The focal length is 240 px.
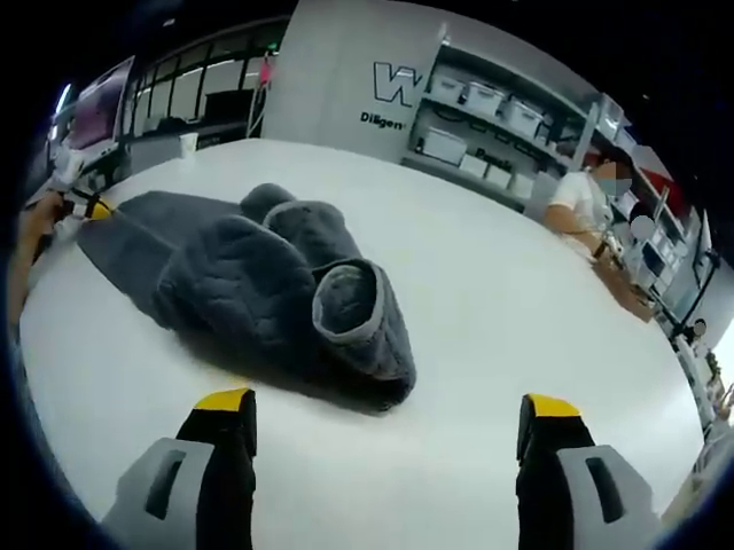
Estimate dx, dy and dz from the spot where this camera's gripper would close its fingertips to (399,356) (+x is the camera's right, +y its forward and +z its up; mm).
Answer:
(1, 13, 13)

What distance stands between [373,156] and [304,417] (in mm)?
2638

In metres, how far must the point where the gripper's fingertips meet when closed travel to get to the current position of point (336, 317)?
0.05

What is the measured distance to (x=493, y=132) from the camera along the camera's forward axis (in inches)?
76.83

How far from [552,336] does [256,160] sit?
0.80 metres

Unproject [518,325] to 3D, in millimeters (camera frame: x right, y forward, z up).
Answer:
(184, 281, -53)

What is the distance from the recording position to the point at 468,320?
264mm

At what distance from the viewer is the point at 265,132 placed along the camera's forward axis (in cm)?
210.7

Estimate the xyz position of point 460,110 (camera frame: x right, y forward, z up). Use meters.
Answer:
(0.660, 1.527, 1.436)

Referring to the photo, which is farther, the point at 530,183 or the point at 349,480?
the point at 530,183

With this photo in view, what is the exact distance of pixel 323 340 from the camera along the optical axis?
130 mm

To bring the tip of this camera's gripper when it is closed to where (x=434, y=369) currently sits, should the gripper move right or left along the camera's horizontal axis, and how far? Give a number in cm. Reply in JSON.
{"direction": "right", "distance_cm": 3.6}

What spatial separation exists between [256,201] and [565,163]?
236.4cm

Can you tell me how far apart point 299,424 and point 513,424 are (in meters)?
0.18

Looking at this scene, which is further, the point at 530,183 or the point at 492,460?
the point at 530,183

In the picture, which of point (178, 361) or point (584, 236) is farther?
point (584, 236)

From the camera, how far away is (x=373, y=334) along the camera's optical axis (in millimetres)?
122

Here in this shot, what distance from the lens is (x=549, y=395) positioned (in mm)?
199

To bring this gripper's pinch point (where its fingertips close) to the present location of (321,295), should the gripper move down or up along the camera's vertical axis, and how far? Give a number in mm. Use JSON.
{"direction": "up", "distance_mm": 50}

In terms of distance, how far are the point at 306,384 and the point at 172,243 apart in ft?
0.81

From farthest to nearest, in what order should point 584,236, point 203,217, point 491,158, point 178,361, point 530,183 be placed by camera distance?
1. point 491,158
2. point 530,183
3. point 584,236
4. point 203,217
5. point 178,361

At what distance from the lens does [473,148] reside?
6.937 feet

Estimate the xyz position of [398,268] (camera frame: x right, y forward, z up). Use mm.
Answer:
(24, 307, 22)

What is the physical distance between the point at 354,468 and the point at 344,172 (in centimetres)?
65.2

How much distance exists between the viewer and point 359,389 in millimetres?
171

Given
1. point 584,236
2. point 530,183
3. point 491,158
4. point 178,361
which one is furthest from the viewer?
point 491,158

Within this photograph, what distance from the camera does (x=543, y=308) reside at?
33.4 centimetres
